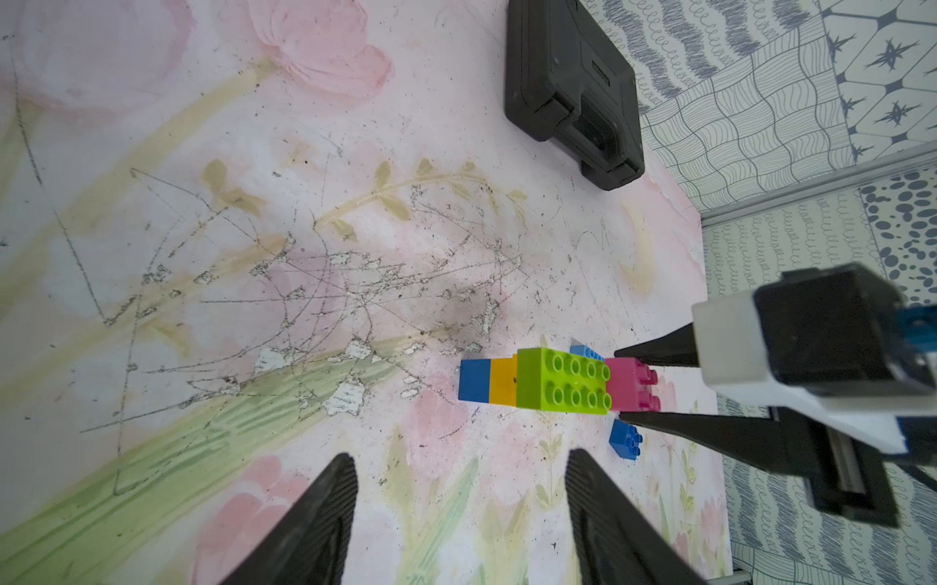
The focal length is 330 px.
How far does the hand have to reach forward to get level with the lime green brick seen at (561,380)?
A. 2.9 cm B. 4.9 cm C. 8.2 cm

C

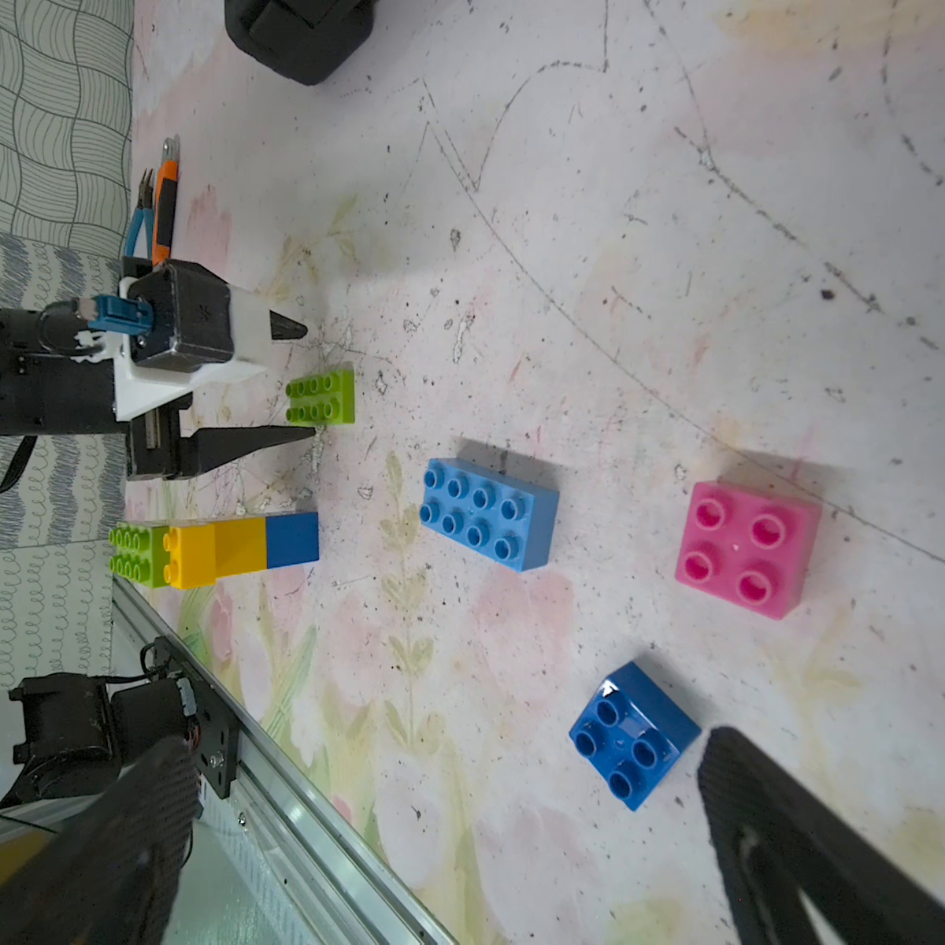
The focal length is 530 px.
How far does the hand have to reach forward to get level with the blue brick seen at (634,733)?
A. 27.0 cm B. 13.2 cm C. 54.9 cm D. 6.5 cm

D

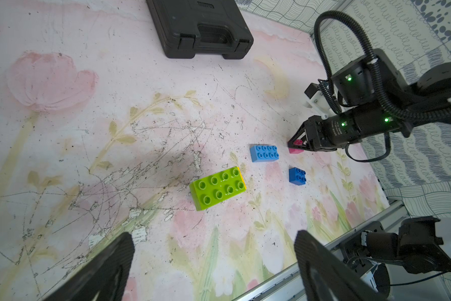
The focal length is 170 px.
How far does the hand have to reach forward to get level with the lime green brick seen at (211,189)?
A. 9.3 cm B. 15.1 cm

A

